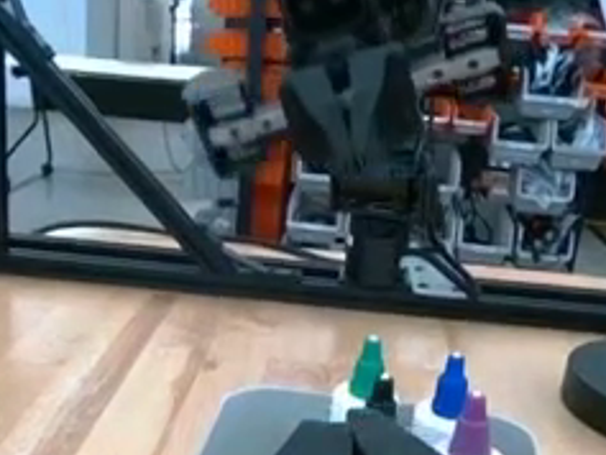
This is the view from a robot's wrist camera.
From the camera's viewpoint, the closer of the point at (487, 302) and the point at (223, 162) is the point at (223, 162).
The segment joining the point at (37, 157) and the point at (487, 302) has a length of 476cm.
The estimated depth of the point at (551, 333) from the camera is 72cm.
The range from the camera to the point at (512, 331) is 72cm.
